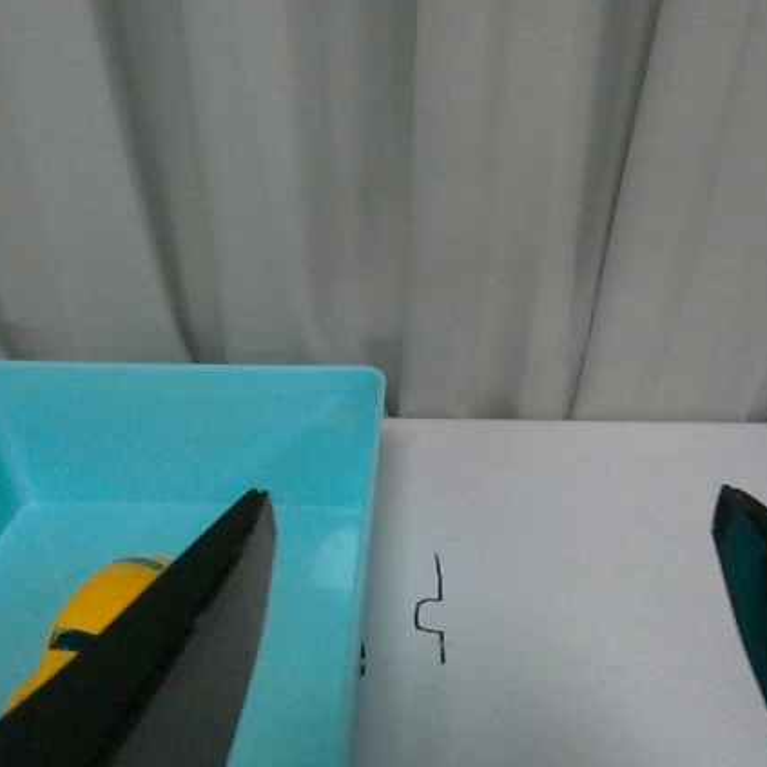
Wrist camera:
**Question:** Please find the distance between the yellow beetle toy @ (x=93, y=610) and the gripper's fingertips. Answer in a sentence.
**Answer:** The yellow beetle toy @ (x=93, y=610) is located 30.5 centimetres from the end effector's fingertips.

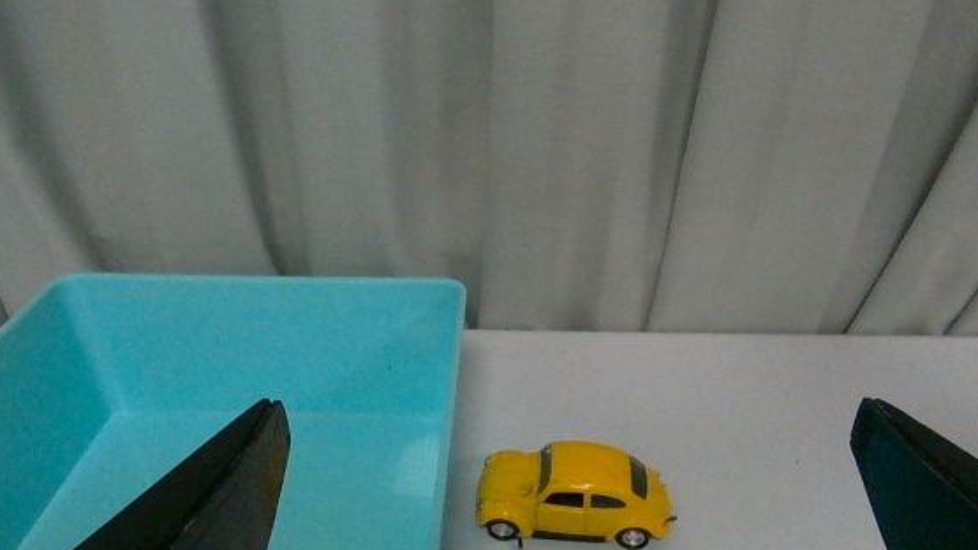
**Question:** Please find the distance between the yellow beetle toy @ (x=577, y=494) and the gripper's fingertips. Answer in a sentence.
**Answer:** The yellow beetle toy @ (x=577, y=494) is located 28.3 centimetres from the end effector's fingertips.

